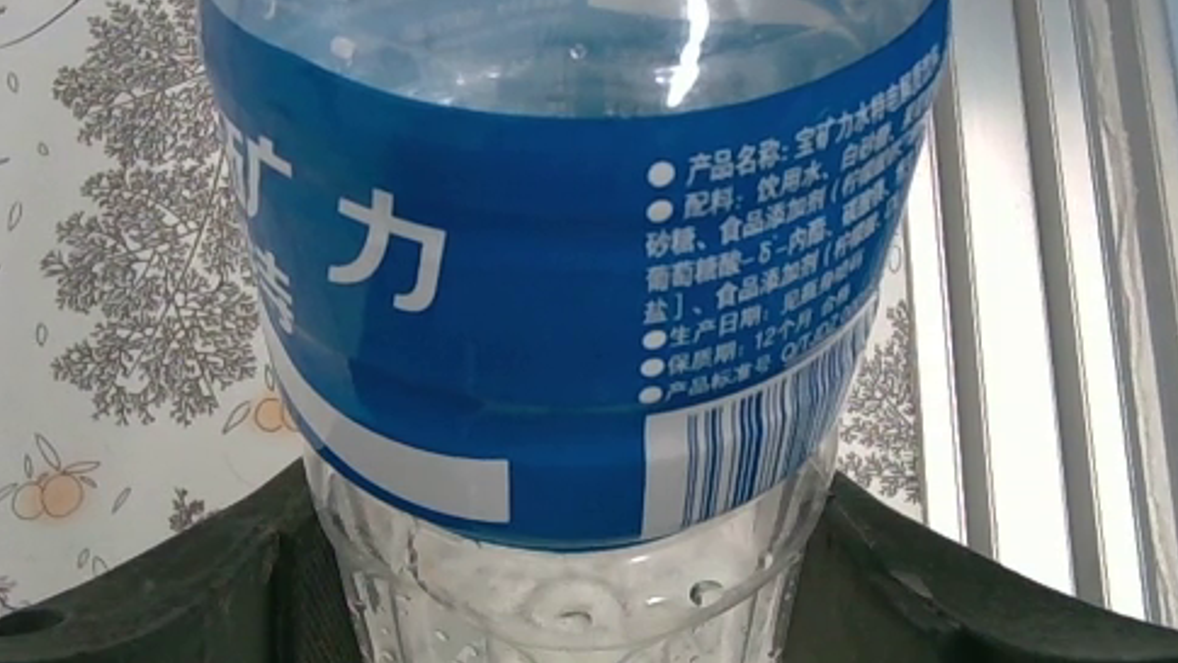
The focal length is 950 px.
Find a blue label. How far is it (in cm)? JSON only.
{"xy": [559, 331], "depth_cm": 6.8}
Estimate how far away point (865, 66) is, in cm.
6.4
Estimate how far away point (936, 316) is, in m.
0.262
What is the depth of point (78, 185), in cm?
24.8
